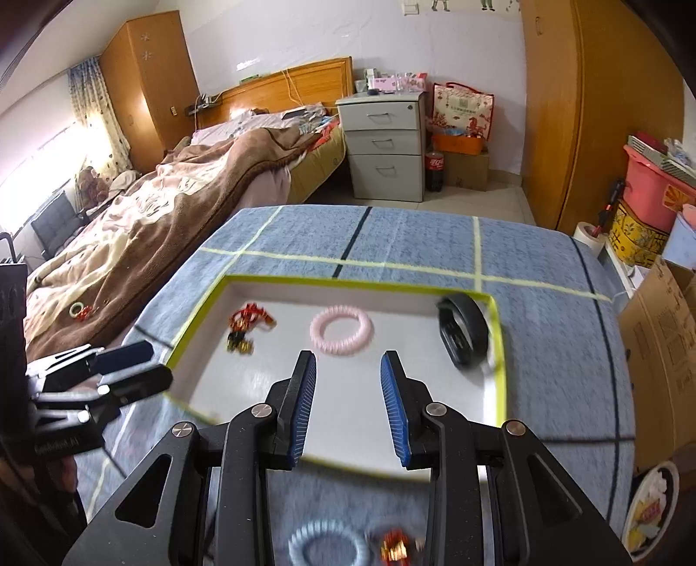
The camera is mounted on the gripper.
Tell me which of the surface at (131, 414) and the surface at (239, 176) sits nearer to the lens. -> The surface at (131, 414)
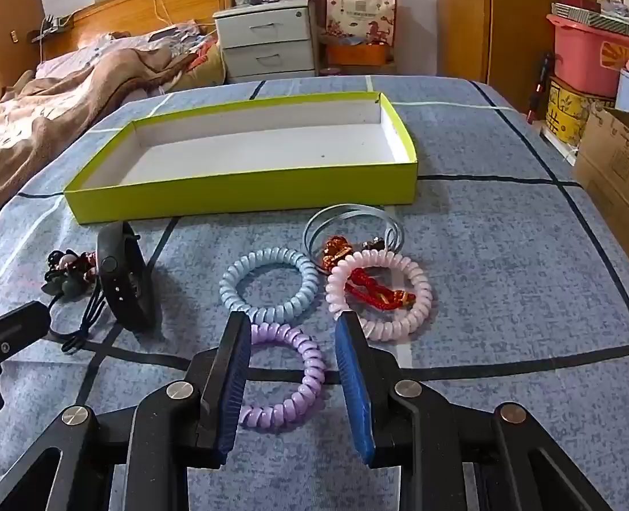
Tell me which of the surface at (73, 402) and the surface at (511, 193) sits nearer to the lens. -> The surface at (73, 402)
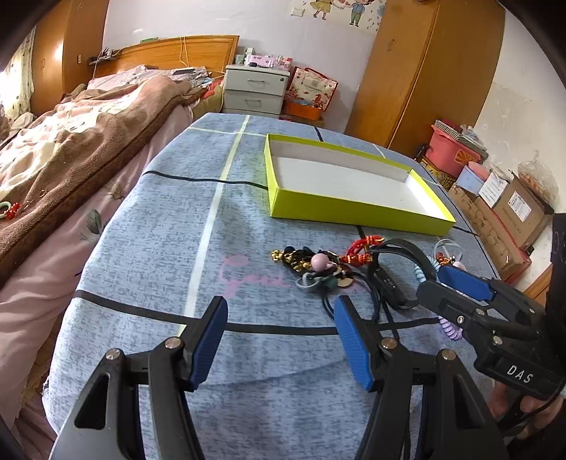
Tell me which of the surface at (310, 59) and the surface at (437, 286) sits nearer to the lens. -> The surface at (437, 286)
